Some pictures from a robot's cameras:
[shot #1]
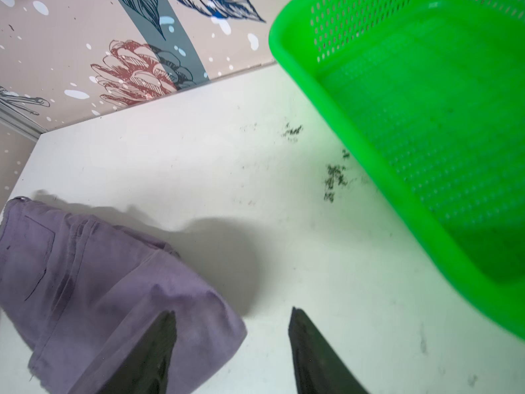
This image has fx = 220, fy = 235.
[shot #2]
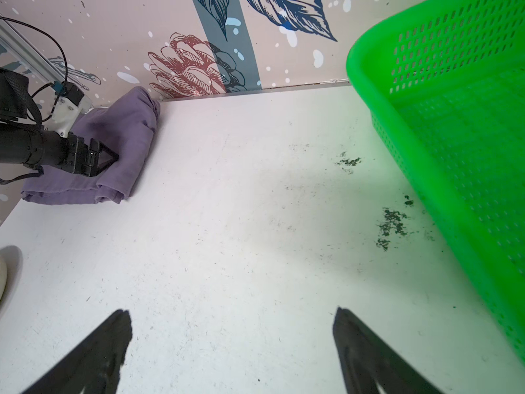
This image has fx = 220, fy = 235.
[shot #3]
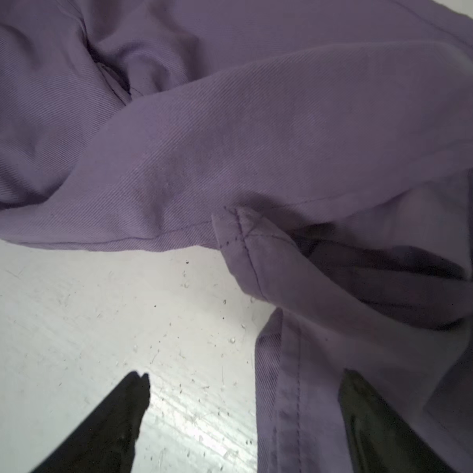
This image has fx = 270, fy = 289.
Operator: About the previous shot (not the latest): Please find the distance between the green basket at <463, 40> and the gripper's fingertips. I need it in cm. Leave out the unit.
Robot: 38.2
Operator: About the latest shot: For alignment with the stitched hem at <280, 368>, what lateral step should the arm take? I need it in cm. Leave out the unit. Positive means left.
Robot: -2.2
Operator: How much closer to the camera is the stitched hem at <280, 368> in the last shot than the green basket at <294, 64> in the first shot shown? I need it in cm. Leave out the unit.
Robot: 7.8
